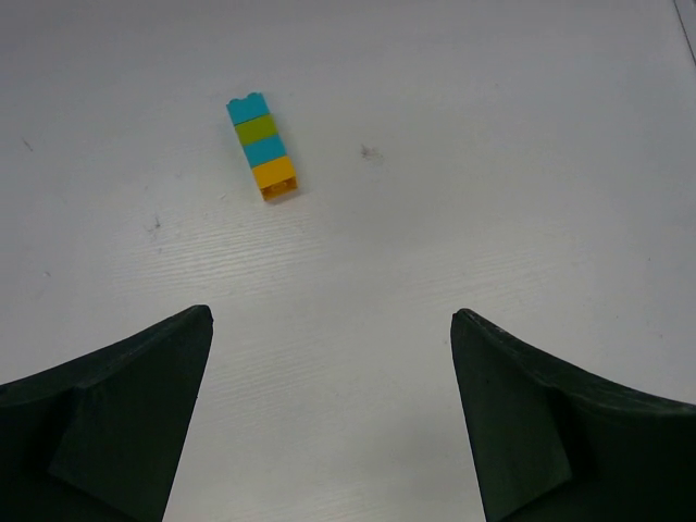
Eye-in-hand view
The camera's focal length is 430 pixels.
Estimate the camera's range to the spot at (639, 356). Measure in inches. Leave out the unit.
14.4
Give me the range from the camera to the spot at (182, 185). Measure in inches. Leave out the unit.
14.3
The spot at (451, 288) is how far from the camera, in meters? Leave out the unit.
0.364
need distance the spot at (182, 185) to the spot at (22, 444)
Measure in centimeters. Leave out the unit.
32.7
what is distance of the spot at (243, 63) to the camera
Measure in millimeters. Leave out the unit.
382
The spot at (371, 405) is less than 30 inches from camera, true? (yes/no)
yes
